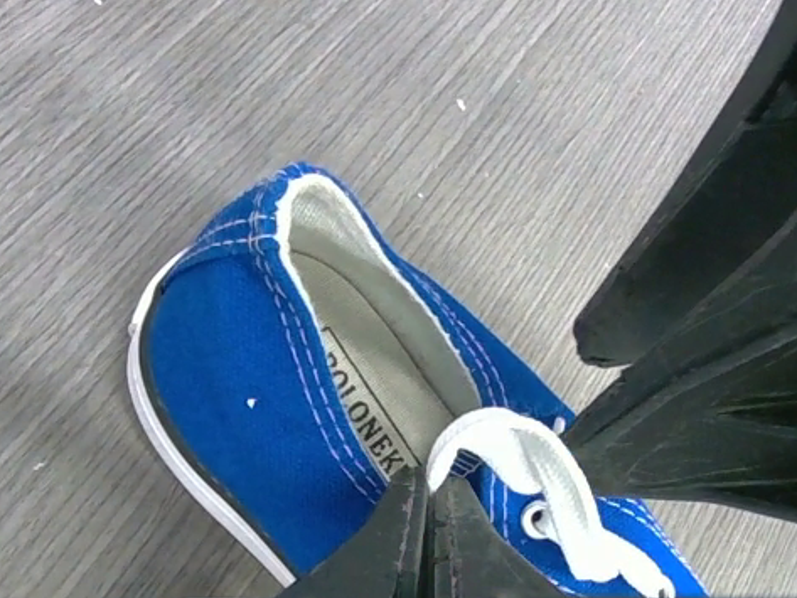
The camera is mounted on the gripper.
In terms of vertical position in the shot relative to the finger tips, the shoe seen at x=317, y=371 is further up.
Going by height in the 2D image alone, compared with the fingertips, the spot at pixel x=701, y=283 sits higher.
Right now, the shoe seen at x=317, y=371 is 34 mm from the gripper tips.
